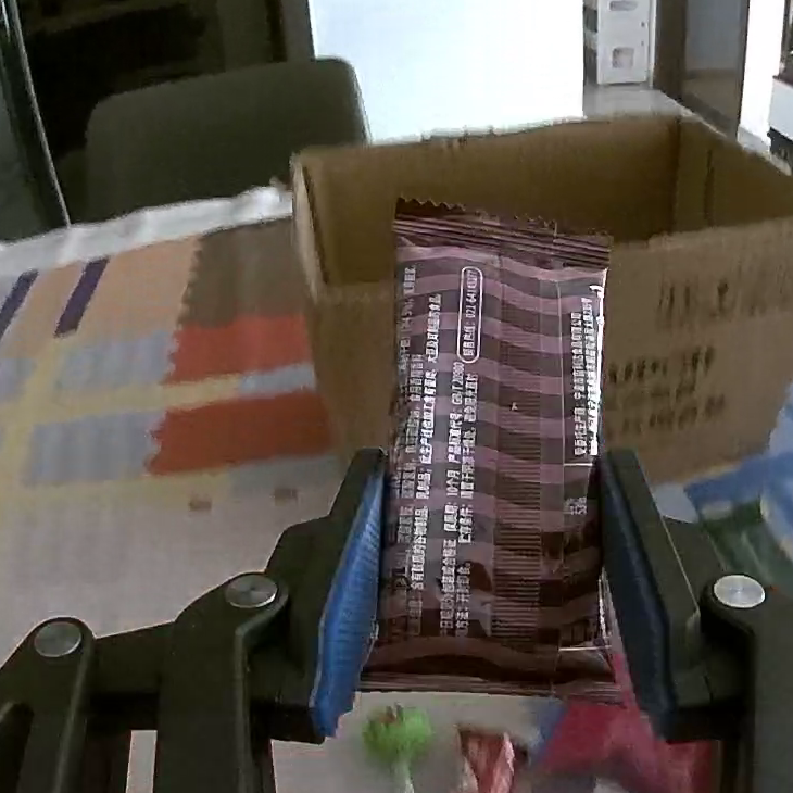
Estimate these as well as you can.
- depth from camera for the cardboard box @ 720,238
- Depth: 25 cm.
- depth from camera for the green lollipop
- Depth: 21 cm.
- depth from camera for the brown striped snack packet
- Depth: 10 cm.
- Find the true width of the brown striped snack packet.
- Something like 4 cm.
